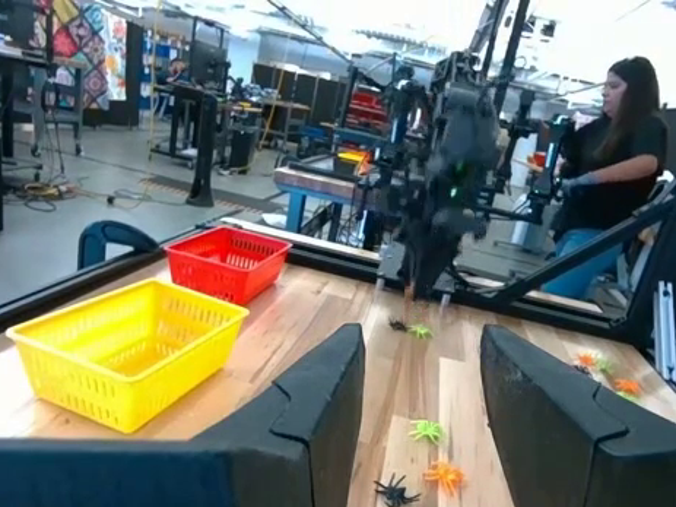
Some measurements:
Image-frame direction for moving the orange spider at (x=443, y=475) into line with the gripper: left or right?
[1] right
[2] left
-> [2] left
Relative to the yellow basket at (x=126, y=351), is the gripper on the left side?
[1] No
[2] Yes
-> [1] No
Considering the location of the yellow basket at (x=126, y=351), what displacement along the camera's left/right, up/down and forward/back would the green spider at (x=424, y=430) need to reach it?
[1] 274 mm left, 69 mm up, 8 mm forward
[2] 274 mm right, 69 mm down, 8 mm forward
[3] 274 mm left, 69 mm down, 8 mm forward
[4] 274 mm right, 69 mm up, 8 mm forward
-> [1] 274 mm left, 69 mm up, 8 mm forward
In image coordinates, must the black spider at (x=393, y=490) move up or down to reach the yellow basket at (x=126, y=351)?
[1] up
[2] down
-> [1] up
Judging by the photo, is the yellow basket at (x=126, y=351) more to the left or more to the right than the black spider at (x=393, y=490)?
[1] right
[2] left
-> [2] left
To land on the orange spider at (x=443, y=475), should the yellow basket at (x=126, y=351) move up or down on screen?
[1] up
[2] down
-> [2] down
